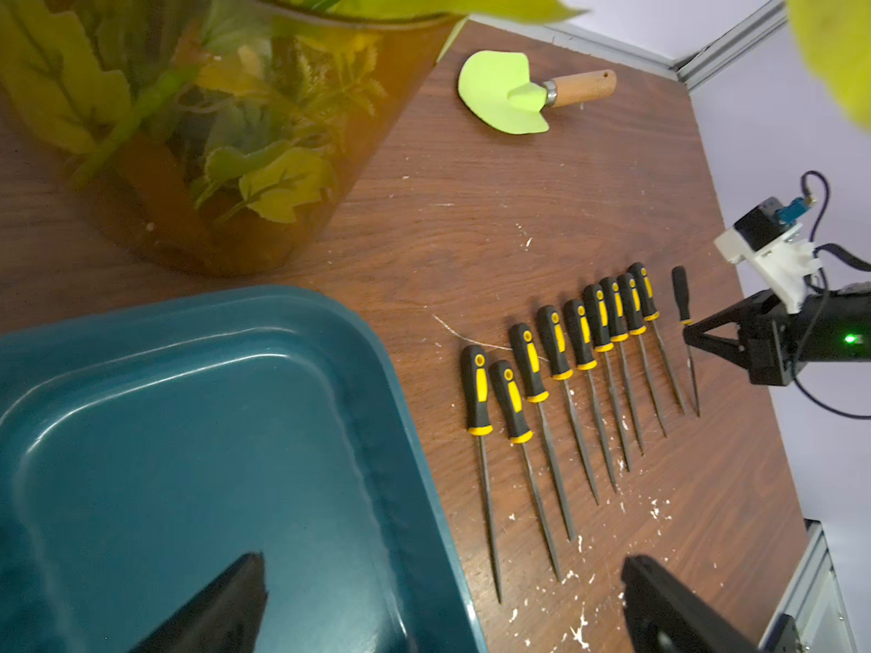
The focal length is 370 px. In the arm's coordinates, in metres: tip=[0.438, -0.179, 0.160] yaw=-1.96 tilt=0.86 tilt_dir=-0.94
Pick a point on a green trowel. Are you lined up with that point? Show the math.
Green trowel: pixel (501, 96)
Where the gripper would land if it went straight down: (314, 499)
Offset right in the picture ≈ 0.146 m
Offset up in the picture ≈ 0.327 m
Picture right, in the arm's axes = (cos(yaw), sin(yaw)) = (cos(-1.96), sin(-1.96)) = (-0.379, -0.925)
Picture up, in the arm's axes = (-sin(yaw), cos(yaw)) = (0.925, -0.379)
Move = offset right × picture right + offset up × picture up = 0.146 × (-0.379, -0.925) + 0.327 × (0.925, -0.379) = (0.247, -0.259) m
Target = tip + move = (0.438, -0.179) + (0.247, -0.259) = (0.685, -0.438) m
Length of the move = √(0.247² + (-0.259)²) = 0.358 m
Lined up (within 0.02 m)? 0.358 ≥ 0.02, so no
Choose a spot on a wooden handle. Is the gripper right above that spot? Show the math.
Wooden handle: pixel (581, 87)
Where the gripper would land if it went straight down: (314, 499)
Offset right in the picture ≈ 0.229 m
Offset up in the picture ≈ 0.358 m
Picture right, in the arm's axes = (cos(yaw), sin(yaw)) = (cos(-1.96), sin(-1.96)) = (-0.379, -0.925)
Picture up, in the arm's axes = (-sin(yaw), cos(yaw)) = (0.925, -0.379)
Move = offset right × picture right + offset up × picture up = 0.229 × (-0.379, -0.925) + 0.358 × (0.925, -0.379) = (0.244, -0.348) m
Target = tip + move = (0.438, -0.179) + (0.244, -0.348) = (0.682, -0.527) m
Length of the move = √(0.244² + (-0.348)²) = 0.425 m
Lined up (within 0.02 m)? 0.425 ≥ 0.02, so no
